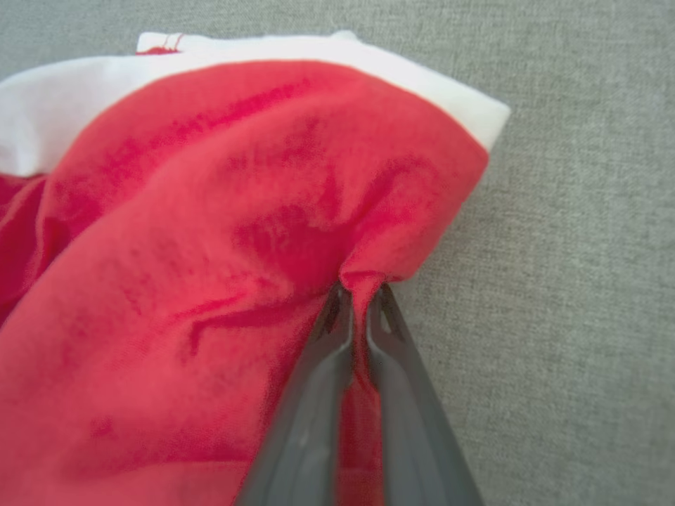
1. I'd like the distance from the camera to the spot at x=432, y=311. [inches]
Close to 3.8 in.
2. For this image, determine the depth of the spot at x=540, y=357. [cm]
8.5 cm, roughly.
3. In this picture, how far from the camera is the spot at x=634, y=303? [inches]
Around 3.1 in.
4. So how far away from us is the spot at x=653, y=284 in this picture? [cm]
That's 7.9 cm.
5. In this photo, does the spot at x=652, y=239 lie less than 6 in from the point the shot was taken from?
Yes
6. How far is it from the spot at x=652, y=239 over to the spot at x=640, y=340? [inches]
About 1.0 in.
